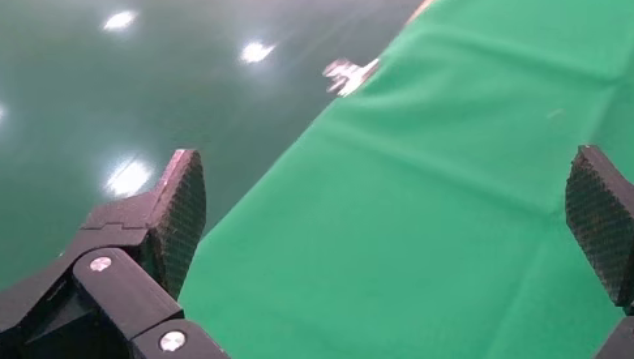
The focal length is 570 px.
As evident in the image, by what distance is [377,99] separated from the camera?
75.5cm

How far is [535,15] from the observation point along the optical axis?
2.769 feet

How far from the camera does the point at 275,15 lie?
0.918 meters

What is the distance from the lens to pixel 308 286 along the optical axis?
0.588 metres

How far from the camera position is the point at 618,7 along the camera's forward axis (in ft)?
2.760

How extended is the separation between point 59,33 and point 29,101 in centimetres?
16.5

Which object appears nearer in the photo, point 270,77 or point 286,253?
point 286,253

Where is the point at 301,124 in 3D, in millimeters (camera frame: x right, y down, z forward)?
(-19, -73, 747)

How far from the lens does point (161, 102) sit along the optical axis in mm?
804

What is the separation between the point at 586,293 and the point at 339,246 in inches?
9.92

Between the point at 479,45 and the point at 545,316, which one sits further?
the point at 479,45

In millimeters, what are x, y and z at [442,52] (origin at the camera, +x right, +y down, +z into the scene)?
(183, -184, 805)

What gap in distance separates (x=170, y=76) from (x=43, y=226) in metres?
0.280

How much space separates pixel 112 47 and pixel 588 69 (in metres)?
0.715

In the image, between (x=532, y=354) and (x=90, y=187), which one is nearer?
(x=532, y=354)

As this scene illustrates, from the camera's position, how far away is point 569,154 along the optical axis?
2.180 ft

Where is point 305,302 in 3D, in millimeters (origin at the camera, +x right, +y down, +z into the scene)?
(-10, 121, 577)

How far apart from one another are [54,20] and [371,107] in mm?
588

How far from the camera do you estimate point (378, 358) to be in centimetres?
53.7

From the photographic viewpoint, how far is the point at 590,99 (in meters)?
0.720

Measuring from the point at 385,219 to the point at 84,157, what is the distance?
401 millimetres
